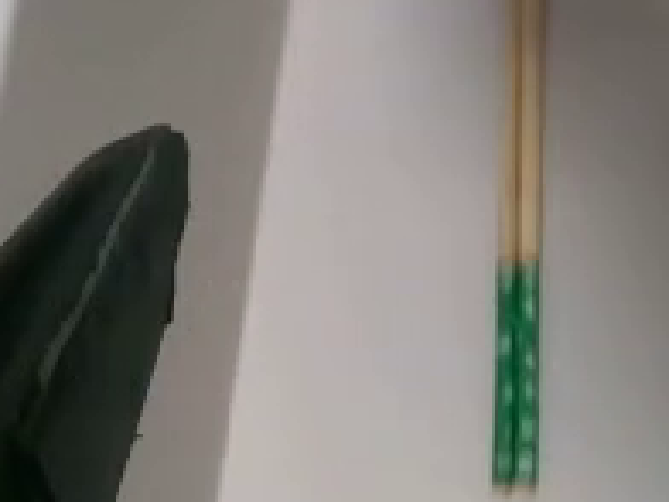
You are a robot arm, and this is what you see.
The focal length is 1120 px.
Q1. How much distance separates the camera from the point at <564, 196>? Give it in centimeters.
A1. It's roughly 35.3 centimeters from the lens.

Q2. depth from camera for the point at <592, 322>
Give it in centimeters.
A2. The camera is 34.6 centimeters from the point at <592, 322>.

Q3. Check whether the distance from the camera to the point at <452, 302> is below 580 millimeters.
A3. Yes

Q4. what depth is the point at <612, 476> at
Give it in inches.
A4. The point at <612, 476> sits about 13.4 inches away.

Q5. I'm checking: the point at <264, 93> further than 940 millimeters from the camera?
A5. No

